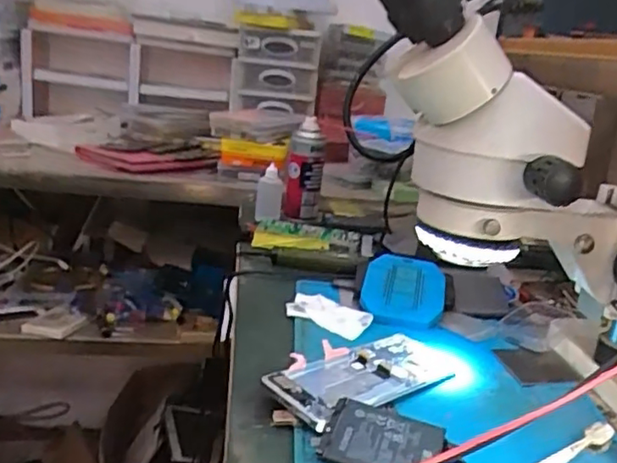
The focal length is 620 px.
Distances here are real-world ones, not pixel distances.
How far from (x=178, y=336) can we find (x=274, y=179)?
33.2 cm

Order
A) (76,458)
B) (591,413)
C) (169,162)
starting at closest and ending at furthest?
(591,413) < (169,162) < (76,458)

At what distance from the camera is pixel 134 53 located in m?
1.418

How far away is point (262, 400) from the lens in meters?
0.463

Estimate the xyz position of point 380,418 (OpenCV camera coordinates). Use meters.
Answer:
(0.051, 0.131, 0.427)

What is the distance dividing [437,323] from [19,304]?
0.800 m

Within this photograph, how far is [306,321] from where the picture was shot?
0.598m

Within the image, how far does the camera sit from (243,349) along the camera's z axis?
0.552 metres

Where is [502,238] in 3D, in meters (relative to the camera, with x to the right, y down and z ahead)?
(0.144, 0.005, 0.446)

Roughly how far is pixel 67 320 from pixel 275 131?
47.0cm

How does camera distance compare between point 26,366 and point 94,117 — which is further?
point 26,366

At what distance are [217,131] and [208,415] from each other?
0.698 m

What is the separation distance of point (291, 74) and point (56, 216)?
21.40 inches

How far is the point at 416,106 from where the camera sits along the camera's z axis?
46.6cm

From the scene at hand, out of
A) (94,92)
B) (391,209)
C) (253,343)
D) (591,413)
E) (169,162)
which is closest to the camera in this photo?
(591,413)

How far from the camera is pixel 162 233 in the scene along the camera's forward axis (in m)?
1.437

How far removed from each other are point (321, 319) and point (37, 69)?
3.409ft

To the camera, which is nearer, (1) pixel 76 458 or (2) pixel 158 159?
(2) pixel 158 159

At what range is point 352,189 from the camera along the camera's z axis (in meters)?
1.062

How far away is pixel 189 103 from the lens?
1.256m

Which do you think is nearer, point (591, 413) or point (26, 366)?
point (591, 413)

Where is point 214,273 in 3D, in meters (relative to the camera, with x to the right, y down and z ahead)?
(-0.166, 0.076, 1.137)

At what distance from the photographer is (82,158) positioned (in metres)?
1.062
